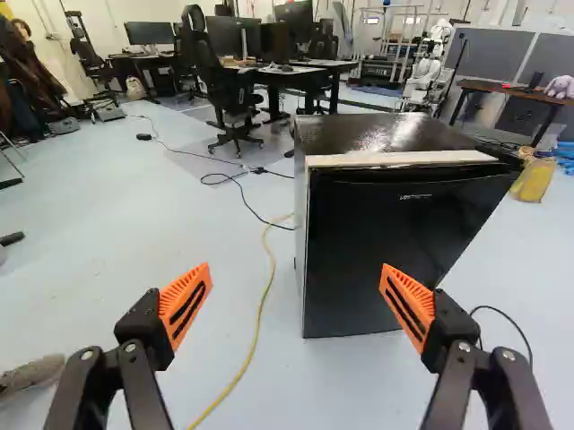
| the boxy black fridge @ column 387, row 134 camera range (metres) | 0.58 |
| the cream strip @ column 404, row 158 z-depth (metres) | 0.47 |
| camera-to-point column 377, row 296 distance (metres) | 0.74 |
| deeper of point column 222, row 96 and point column 510, row 271 | point column 222, row 96 |
| point column 289, row 36 camera distance (metres) | 1.80 |
| point column 327, row 357 depth (from camera) (metres) | 0.86 |
| point column 99, row 90 depth (metres) | 4.67 |
| point column 143, row 169 distance from lens (metres) | 2.11 |
